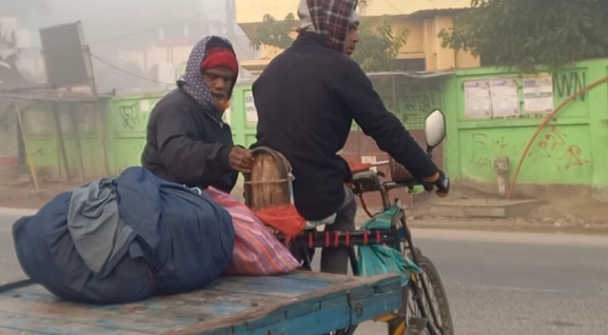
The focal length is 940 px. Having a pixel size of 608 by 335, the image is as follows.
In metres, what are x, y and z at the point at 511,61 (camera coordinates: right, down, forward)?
(3.31, -1.69, 15.08)

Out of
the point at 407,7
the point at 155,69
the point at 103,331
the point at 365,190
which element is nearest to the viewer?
the point at 103,331

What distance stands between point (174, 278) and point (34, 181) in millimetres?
19913

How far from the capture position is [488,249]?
35.2 feet

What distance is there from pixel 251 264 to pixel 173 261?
1.63 ft

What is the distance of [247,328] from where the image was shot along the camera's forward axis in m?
3.10

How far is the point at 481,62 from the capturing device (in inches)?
649

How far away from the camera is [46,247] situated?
3298 millimetres

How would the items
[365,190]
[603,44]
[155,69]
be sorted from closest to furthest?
[365,190] < [603,44] < [155,69]

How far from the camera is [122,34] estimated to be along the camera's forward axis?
5884 centimetres

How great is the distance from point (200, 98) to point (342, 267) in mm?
1034

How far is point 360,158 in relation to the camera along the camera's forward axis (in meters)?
16.2

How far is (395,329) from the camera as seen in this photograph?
14.3 ft

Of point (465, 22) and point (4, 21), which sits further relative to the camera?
point (4, 21)

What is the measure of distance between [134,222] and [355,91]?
4.60 feet

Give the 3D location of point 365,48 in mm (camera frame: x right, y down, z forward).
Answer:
(1209, -2346, 18683)

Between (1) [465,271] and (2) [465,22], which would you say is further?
(2) [465,22]

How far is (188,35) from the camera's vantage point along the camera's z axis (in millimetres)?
70980

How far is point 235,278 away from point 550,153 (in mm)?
12074

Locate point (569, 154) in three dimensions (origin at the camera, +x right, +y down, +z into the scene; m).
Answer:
(4.18, -0.21, 14.92)

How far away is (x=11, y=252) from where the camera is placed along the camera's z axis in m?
11.8

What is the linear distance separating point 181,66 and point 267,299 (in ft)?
91.2

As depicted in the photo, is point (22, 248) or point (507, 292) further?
point (507, 292)
